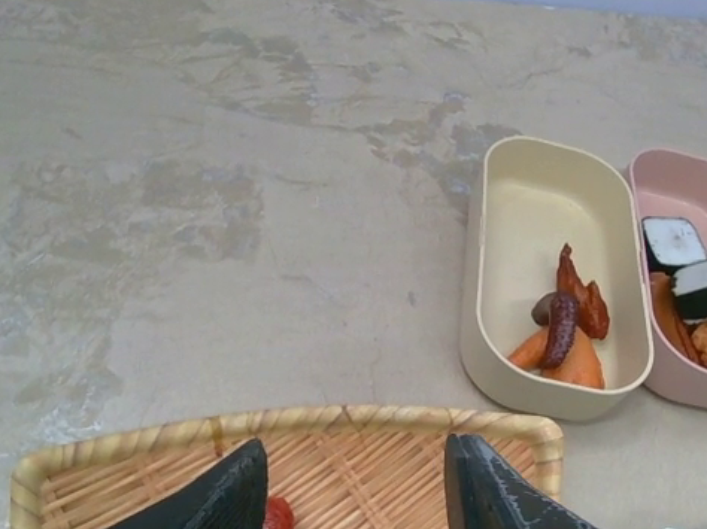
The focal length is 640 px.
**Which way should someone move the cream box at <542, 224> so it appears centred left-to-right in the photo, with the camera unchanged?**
left

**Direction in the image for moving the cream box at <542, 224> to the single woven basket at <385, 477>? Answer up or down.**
down

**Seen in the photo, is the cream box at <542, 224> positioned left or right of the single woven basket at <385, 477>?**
right

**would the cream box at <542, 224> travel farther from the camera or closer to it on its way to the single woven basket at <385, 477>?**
closer

